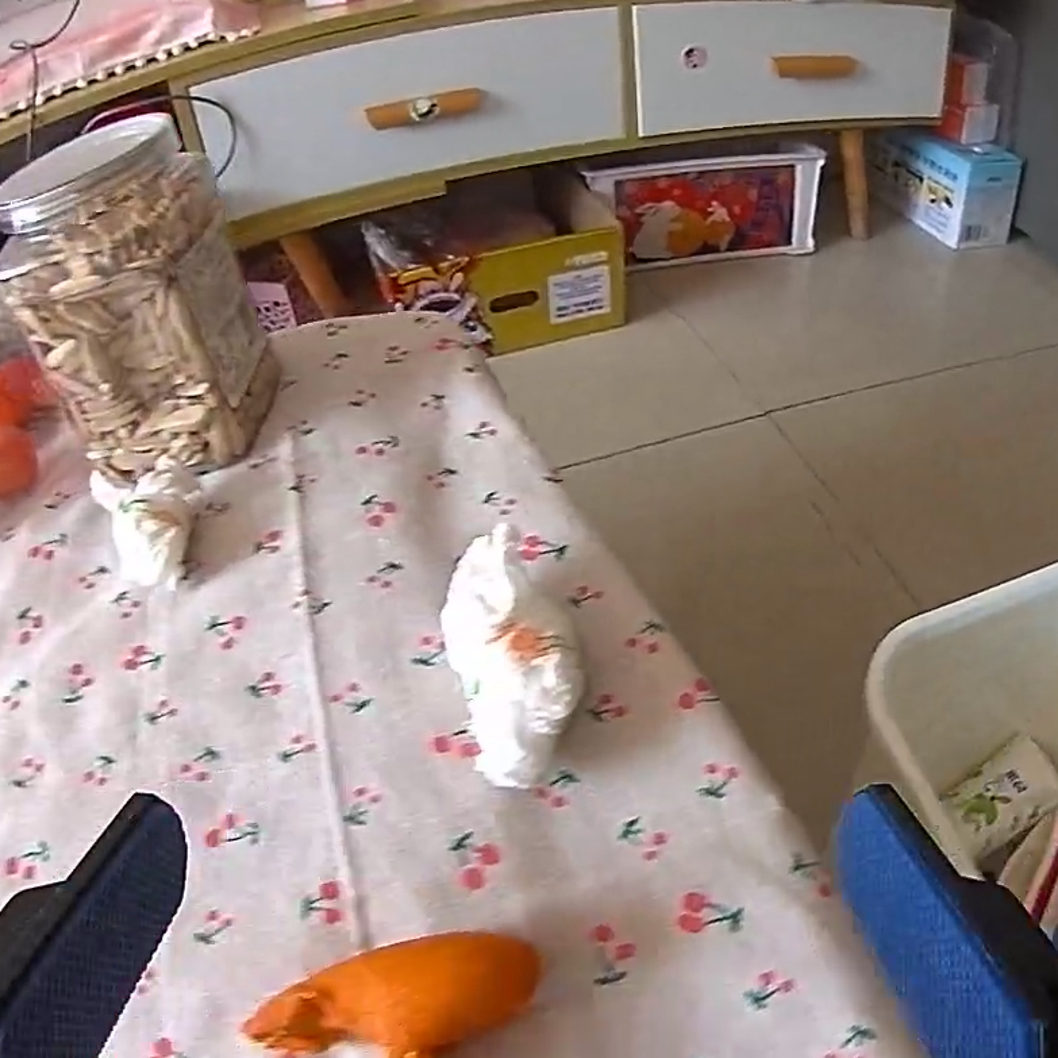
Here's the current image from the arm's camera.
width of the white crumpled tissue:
1.5 inches
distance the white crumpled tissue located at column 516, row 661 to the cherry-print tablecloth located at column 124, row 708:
5.8 inches
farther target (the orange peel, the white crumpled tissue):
The white crumpled tissue
